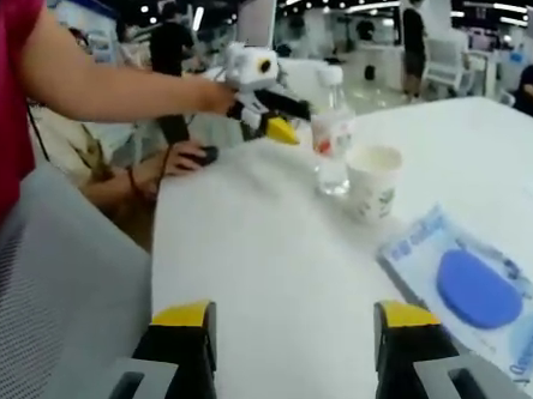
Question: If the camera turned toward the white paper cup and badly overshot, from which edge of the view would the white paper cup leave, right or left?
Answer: Left.

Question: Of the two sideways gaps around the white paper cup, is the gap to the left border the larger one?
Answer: Yes.

